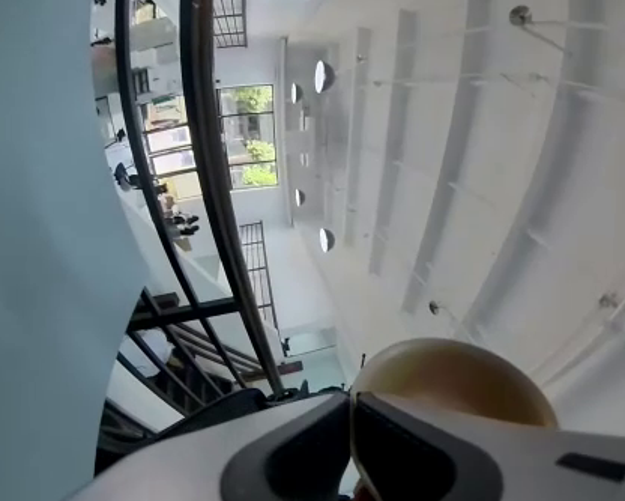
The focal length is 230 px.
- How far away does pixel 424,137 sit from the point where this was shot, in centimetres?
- About 343.5 cm
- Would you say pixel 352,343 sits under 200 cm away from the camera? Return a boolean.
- False
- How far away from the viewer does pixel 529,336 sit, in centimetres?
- About 178.3 cm
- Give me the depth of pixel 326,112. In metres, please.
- About 6.099 m
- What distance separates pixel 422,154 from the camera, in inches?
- About 139.3 in
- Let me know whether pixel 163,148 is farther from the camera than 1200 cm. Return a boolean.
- False
